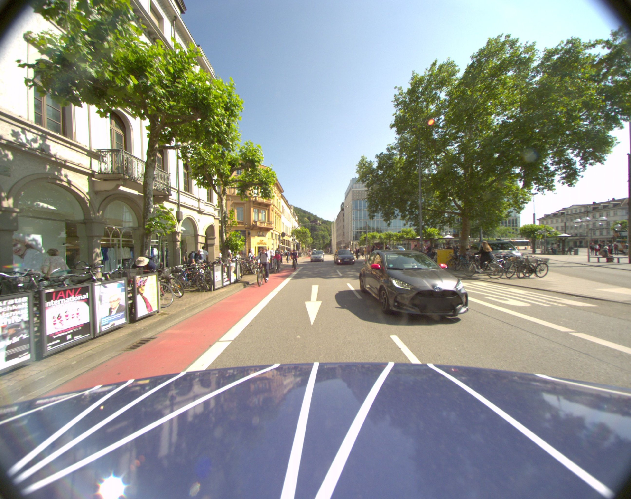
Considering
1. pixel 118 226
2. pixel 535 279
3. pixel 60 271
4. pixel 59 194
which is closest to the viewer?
pixel 60 271

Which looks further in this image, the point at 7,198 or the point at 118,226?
the point at 118,226

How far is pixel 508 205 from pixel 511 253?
43.2 ft

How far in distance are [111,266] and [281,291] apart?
27.2 ft

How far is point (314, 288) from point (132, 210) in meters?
9.16

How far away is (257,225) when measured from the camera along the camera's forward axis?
37.0 meters

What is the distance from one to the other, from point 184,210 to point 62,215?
6.26m

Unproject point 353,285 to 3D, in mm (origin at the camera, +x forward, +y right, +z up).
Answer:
(9925, 1656, -1504)

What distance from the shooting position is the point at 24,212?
24.0 feet

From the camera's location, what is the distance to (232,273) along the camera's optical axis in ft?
32.8

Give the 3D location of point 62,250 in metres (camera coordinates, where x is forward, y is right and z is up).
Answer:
(8.61, -9.86, 0.05)

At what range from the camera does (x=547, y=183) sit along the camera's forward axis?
19907 millimetres

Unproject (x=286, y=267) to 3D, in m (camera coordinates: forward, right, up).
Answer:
(21.36, -2.88, -1.54)

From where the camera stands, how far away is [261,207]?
39098mm

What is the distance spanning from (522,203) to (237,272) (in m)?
31.2

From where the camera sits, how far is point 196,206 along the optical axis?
15.7 meters

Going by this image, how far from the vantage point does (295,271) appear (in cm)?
1713

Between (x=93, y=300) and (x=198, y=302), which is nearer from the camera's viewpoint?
(x=93, y=300)

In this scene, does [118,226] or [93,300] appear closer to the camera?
[93,300]

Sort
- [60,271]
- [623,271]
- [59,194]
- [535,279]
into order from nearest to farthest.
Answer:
[60,271] < [59,194] < [535,279] < [623,271]

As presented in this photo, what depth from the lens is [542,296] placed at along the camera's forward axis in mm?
7556

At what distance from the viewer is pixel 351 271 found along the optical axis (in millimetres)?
15782

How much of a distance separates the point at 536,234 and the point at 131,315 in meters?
51.2
